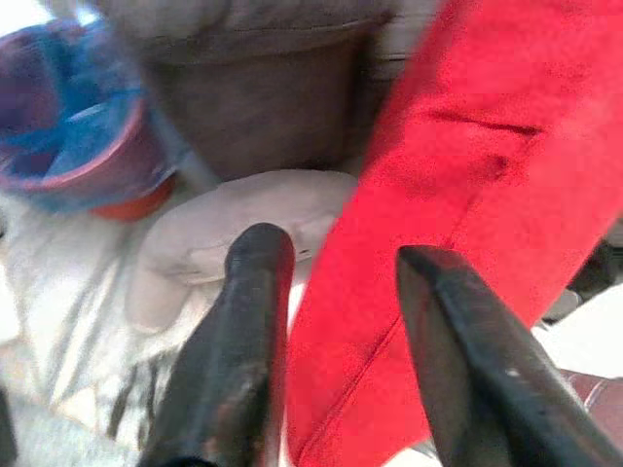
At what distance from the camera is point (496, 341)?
6.1 centimetres

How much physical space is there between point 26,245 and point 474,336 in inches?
34.26

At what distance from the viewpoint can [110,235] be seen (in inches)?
28.97

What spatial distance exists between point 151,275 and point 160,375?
17.6cm

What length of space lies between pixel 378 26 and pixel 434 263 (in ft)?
1.22

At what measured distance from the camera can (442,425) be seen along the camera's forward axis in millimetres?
70

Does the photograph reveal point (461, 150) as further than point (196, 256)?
No

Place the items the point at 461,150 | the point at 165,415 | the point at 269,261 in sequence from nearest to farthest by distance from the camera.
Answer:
the point at 165,415, the point at 269,261, the point at 461,150

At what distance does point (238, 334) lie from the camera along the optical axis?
61 millimetres

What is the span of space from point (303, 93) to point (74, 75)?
370mm

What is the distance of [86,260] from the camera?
0.72m

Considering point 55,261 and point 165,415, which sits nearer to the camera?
point 165,415

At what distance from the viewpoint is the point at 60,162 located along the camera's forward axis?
0.53m

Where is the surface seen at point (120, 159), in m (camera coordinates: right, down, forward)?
(-0.263, -0.099, 0.534)

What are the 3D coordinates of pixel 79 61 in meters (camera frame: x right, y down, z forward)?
(-0.340, -0.247, 0.570)

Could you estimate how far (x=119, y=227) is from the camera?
74.0 cm

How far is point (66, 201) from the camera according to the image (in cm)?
54.3

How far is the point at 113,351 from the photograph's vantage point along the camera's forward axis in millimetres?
681

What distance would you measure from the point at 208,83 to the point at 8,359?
63.1 cm

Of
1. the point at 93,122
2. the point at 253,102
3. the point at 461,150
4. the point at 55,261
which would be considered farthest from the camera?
the point at 55,261

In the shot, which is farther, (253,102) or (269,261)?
(253,102)

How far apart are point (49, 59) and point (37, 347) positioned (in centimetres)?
47.4

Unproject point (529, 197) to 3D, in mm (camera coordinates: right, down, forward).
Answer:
(82, -13, 150)
